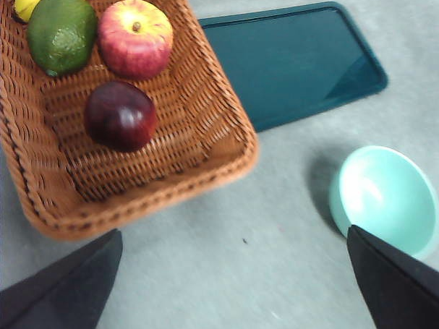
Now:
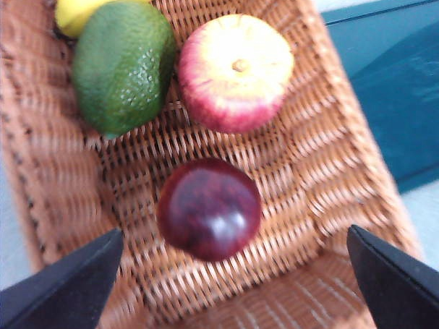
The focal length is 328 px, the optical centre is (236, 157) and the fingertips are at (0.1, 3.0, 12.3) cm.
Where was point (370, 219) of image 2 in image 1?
[229, 125]
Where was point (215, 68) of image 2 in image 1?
[120, 25]
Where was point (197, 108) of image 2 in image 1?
[109, 50]
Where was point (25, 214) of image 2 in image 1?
out of view
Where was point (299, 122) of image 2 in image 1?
[185, 75]
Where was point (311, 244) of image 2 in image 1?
[199, 156]
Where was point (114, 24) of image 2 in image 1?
[55, 2]
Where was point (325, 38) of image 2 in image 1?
[194, 20]
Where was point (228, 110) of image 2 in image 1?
[128, 49]
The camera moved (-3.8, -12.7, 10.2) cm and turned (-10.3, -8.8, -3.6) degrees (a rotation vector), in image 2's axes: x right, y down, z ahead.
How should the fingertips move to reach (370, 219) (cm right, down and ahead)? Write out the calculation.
In image 1: (229, 125)
Lens distortion: small
Corrected for the turn = (229, 125) rotated by (10.3, 8.8, 3.6) degrees = (284, 64)
Shift in y = 64 - 219 = -155 px
Pixels from centre = 64 - 157 = -93 px
Depth = (focal length · move down - pixels from centre · move ahead) / shift = (328 · (-12.7) - (-93) · 10.2) / (-155) = (-4165.6 - (-948.6)) / (-155) = -3217 / (-155) = 20.8 cm
Right of the camera = (x - centre x) · depth / focal length = (370 - 236) · 20.8 / 328 = 8.5 cm
Down from the camera = (y - centre y) · depth / focal length = (219 - 157) · 20.8 / 328 = 3.9 cm
From the fingertips = (right, down, depth) - fingertips = (8.5, 3.9, 20.8) - (0.1, 3.0, 12.3) = (8.4, 0.9, 8.5) cm
Between the fingers? no
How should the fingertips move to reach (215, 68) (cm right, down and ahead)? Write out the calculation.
In image 1: (120, 25)
Lens distortion: small
Corrected for the turn = (120, 25) rotated by (10.3, 8.8, 3.6) degrees = (177, -48)
Shift in y = -48 - 68 = -116 px
Pixels from centre = -48 - 157 = -205 px
Depth = (focal length · move down - pixels from centre · move ahead) / shift = (328 · (-12.7) - (-205) · 10.2) / (-116) = (-4165.6 - (-2091)) / (-116) = -2074.6 / (-116) = 17.9 cm
Right of the camera = (x - centre x) · depth / focal length = (215 - 236) · 17.9 / 328 = -1.1 cm
Down from the camera = (y - centre y) · depth / focal length = (68 - 157) · 17.9 / 328 = -4.9 cm
From the fingertips = (right, down, depth) - fingertips = (-1.1, -4.9, 17.9) - (0.1, 3.0, 12.3) = (-1.2, -7.9, 5.6) cm
Between the fingers? no
